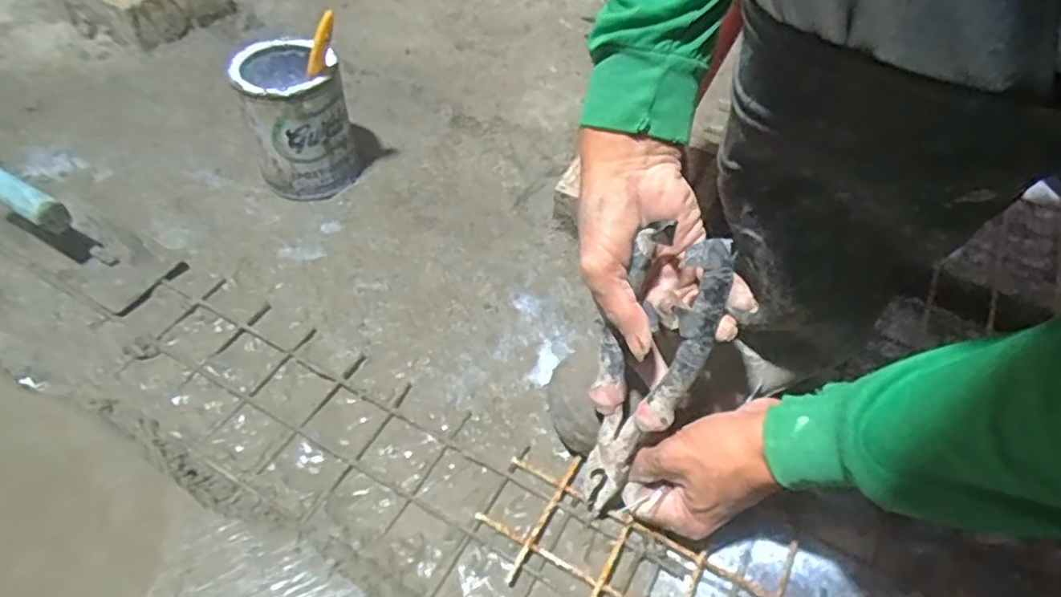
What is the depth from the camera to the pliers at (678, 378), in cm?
42.6
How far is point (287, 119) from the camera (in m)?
0.62
